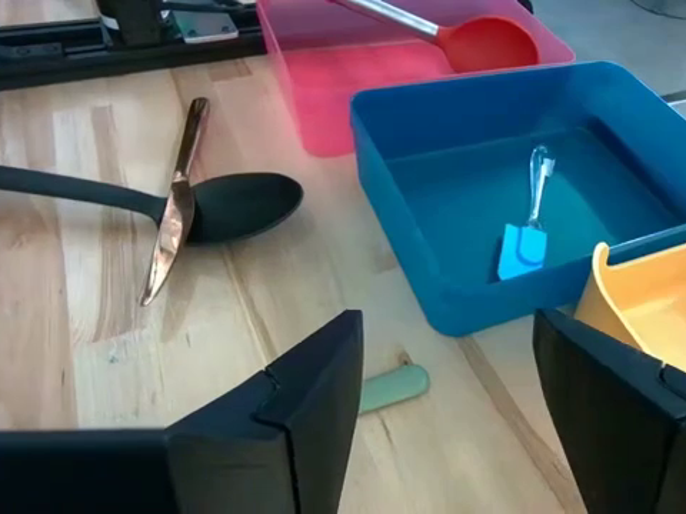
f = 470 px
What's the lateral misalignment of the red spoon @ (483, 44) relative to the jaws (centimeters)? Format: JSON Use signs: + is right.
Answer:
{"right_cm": 5.8}
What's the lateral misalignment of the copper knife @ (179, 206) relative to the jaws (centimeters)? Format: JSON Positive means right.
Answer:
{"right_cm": -17.0}
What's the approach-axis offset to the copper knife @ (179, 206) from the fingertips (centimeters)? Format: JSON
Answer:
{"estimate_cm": 21.0}
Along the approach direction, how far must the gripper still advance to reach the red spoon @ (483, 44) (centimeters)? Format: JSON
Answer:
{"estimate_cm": 40.8}
